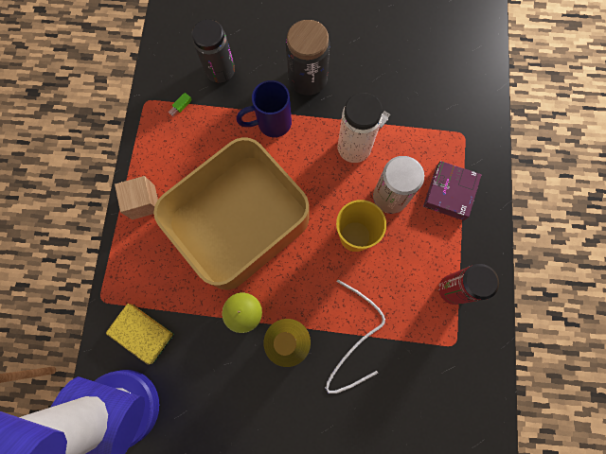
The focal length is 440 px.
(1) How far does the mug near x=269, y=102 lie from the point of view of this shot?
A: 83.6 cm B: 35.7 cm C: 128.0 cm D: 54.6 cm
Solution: A: 83.6 cm
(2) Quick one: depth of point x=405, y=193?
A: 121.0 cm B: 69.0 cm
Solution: B: 69.0 cm
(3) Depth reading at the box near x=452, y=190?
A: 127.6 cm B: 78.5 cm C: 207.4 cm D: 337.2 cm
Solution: B: 78.5 cm
